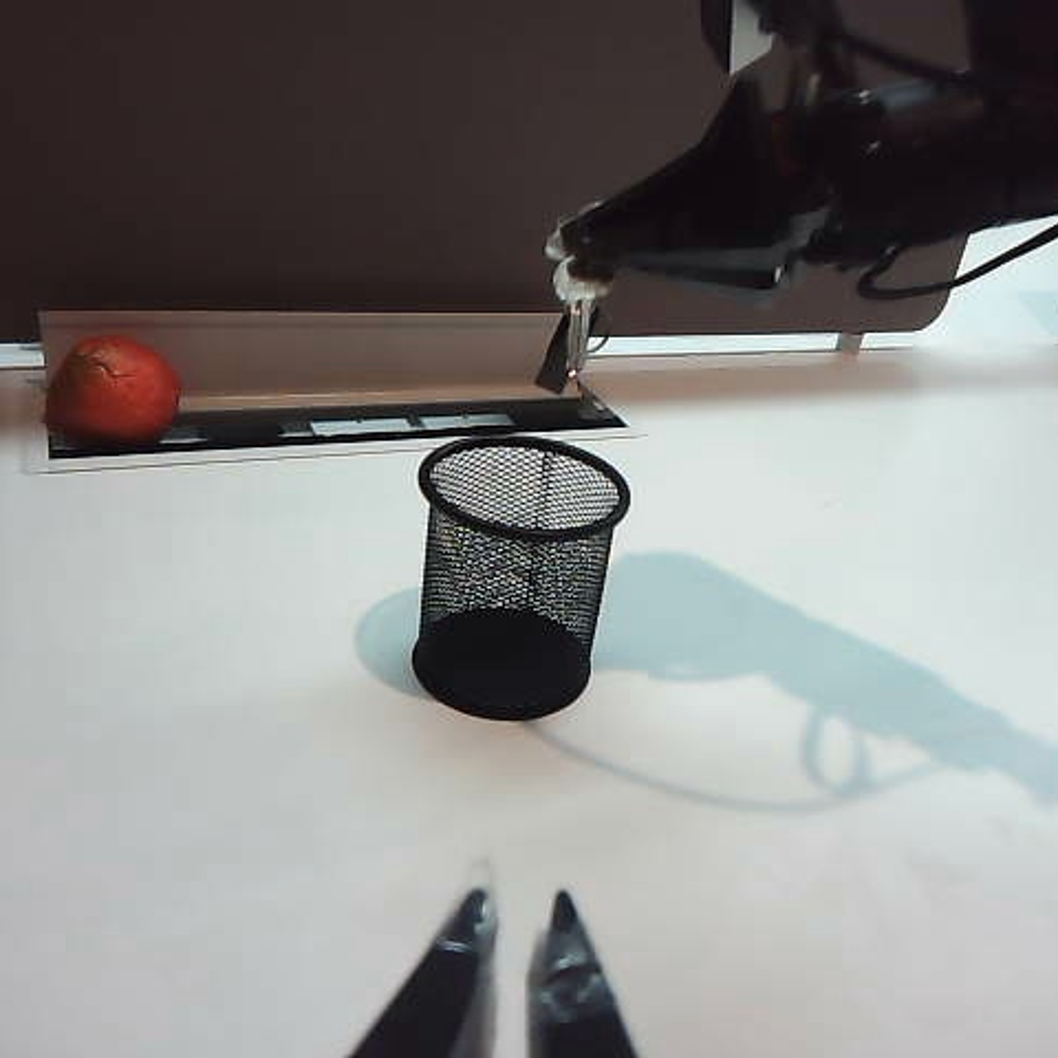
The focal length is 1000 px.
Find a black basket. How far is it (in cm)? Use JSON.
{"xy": [523, 508], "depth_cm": 46.9}
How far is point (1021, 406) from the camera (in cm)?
91.8
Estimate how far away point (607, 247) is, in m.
0.373
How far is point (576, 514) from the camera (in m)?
0.460
